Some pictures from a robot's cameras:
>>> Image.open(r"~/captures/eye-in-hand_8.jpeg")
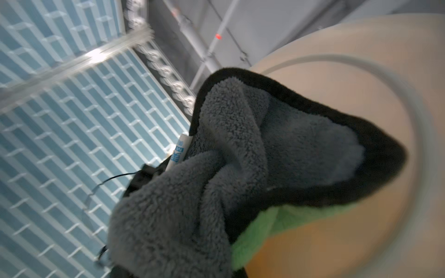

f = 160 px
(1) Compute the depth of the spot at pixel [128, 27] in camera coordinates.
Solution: Around 0.642 metres.
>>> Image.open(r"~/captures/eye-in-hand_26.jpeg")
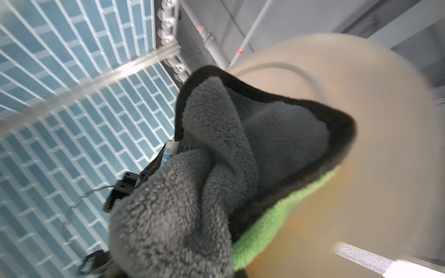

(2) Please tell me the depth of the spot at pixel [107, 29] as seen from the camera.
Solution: 0.500 metres from the camera.
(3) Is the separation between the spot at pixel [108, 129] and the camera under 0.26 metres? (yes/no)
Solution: No.
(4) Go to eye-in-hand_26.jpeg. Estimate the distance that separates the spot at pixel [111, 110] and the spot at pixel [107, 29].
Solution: I'd say 0.256 metres.
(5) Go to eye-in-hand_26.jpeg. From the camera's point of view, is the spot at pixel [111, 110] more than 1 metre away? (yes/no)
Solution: No.
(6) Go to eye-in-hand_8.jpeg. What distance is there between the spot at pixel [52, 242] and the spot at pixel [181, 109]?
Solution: About 0.608 metres, straight-line.
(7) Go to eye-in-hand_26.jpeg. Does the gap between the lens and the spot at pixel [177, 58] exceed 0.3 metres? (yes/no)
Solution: Yes.
